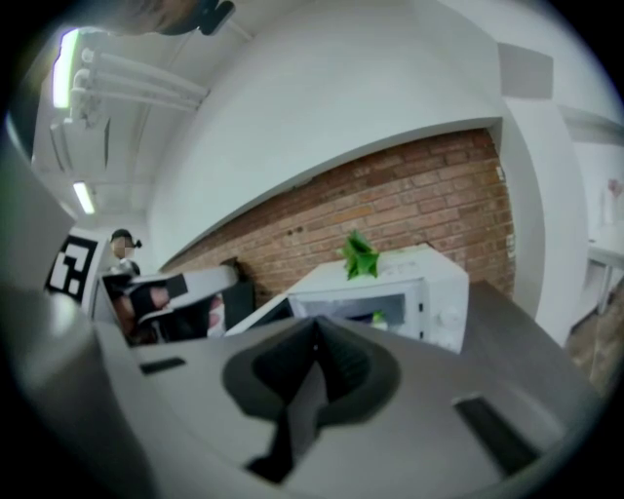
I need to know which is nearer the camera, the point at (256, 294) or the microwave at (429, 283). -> microwave at (429, 283)
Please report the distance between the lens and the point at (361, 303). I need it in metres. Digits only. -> 0.56
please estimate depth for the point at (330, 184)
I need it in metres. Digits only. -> 0.68
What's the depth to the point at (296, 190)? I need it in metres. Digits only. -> 0.76
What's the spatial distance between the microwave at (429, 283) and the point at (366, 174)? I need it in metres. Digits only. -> 0.54
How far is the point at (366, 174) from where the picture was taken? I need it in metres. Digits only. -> 0.61
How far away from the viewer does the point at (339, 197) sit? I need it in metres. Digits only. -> 0.67
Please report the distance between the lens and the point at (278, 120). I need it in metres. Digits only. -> 0.60
